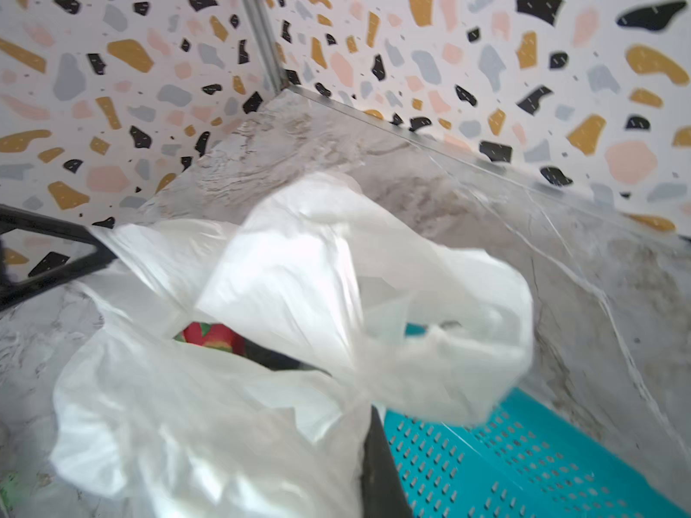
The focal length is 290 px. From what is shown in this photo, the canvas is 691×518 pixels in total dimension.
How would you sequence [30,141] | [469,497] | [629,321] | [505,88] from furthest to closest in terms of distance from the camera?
[30,141], [505,88], [629,321], [469,497]

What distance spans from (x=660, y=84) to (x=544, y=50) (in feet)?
0.420

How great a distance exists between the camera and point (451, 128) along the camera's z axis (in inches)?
20.21

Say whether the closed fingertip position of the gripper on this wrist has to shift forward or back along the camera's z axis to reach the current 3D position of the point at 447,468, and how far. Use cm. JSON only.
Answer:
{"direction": "forward", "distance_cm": 19.2}

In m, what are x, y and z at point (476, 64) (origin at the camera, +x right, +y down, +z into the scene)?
(0.193, -0.269, 0.414)

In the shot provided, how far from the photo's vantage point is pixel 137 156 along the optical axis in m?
0.584

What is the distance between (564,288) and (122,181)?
766 mm

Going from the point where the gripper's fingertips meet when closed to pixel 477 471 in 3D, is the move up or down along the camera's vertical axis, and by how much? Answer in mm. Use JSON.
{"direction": "down", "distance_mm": 148}

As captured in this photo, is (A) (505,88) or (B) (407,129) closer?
(A) (505,88)

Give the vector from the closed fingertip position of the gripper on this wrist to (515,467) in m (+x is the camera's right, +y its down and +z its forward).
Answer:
(0.154, 0.133, 0.169)

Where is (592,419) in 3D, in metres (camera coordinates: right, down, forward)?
(0.258, 0.157, 0.289)

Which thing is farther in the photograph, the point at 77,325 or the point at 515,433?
the point at 77,325

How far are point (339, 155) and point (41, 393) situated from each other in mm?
540

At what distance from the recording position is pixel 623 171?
379mm

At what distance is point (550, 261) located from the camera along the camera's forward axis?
0.378m

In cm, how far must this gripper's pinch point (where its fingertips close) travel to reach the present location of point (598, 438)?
33.6

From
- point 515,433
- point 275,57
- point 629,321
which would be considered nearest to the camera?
point 515,433

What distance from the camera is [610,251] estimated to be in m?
0.371

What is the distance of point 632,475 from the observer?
187mm

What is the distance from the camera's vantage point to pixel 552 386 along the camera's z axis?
30.9 cm

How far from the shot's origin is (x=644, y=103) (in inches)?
12.57

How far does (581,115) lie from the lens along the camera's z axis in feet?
1.209

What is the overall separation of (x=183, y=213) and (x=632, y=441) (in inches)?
26.52

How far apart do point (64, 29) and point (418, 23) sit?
0.520 meters

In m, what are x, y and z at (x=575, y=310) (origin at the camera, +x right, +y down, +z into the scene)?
(0.285, 0.059, 0.343)

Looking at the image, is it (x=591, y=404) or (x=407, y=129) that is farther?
(x=407, y=129)

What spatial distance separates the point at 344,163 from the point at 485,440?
43.9cm
